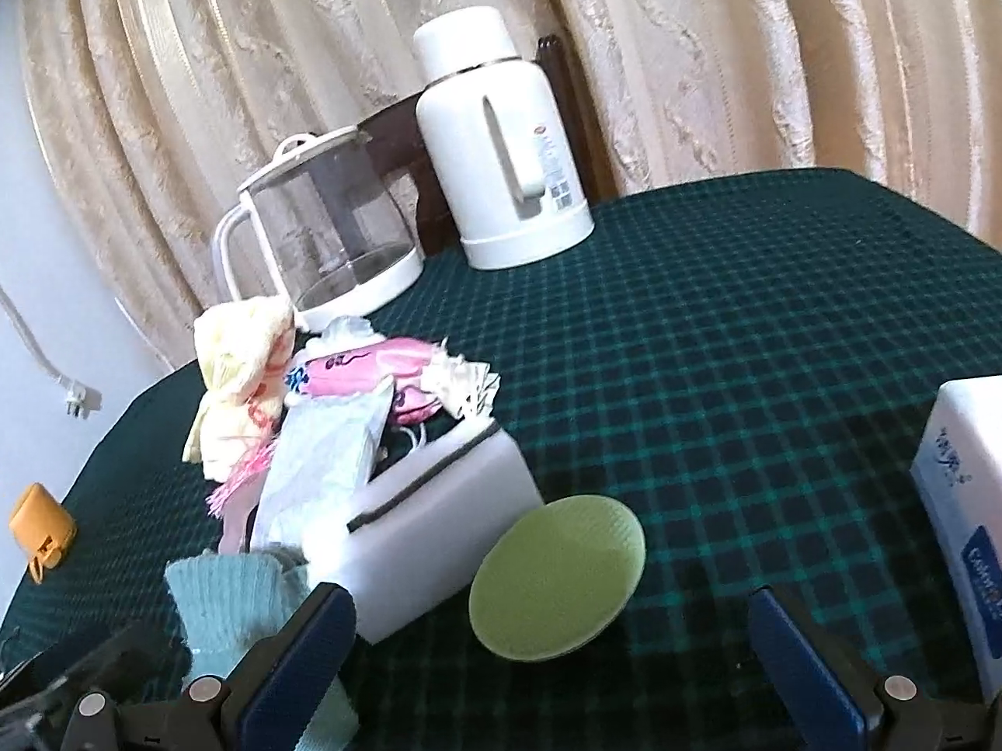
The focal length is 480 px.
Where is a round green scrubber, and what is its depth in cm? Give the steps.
Pixel: (560, 588)
Edges: (487, 648), (628, 508)
Apparent size = √((628 − 487)² + (648 − 508)²) = 199 px
Physical size ≈ 6.3 cm
Depth = focal length × physical size / apparent size = 480 × 6.3 / 199 = 15.2 cm
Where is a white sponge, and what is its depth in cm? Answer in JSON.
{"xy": [434, 529], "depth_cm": 15.2}
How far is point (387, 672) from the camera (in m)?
0.153
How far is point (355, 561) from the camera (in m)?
0.142
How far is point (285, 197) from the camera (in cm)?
35.1
